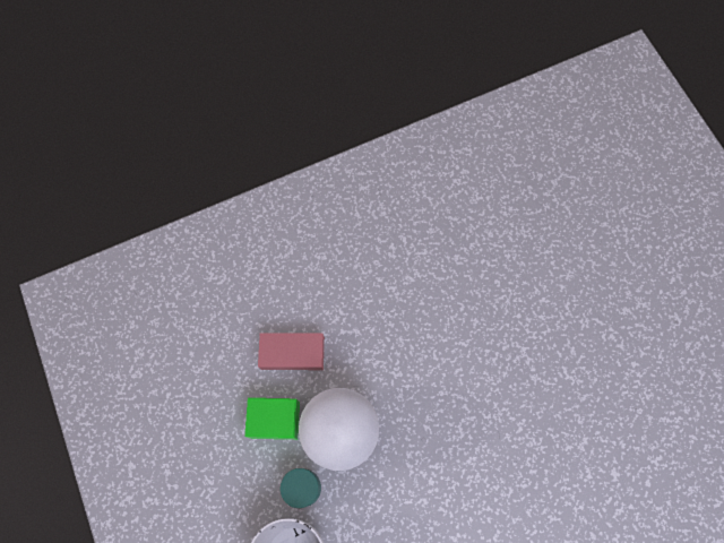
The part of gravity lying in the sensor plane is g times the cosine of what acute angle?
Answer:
72°
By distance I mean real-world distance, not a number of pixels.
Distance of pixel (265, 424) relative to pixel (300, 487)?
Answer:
6 centimetres
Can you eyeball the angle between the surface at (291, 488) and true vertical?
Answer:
90°
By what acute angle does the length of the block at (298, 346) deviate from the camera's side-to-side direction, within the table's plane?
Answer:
1°
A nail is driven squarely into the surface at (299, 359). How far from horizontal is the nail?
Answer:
90°
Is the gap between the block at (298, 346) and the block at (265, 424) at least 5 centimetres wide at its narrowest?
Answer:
No
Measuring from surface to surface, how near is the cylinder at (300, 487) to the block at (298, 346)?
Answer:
9 centimetres
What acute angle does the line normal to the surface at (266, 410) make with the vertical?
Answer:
0°
